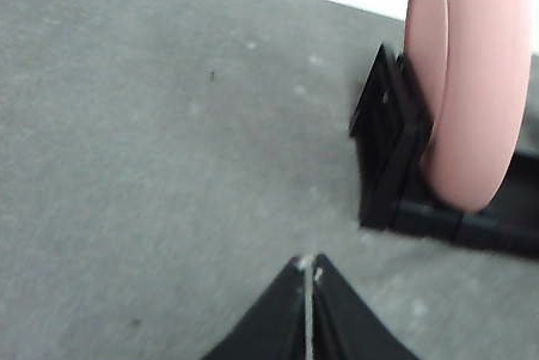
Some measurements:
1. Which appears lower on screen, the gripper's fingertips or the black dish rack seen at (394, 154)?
the gripper's fingertips
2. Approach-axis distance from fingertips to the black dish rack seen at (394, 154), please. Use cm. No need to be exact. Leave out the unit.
19
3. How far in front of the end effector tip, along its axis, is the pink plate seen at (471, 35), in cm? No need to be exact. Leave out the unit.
17
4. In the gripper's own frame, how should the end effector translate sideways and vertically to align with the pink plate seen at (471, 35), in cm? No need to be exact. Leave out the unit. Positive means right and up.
[8, 3]
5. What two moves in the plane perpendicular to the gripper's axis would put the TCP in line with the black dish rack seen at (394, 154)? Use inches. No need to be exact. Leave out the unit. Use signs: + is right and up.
[2, -2]
